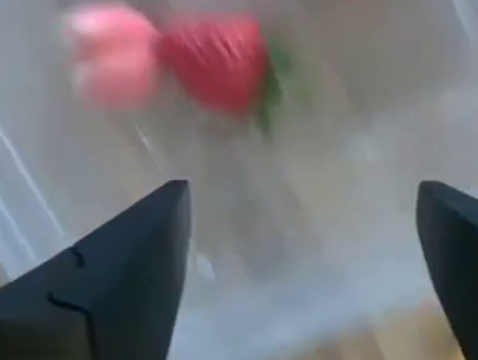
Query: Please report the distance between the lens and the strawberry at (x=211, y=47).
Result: 6.7 in
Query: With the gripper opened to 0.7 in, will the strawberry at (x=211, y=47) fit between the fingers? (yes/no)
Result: no
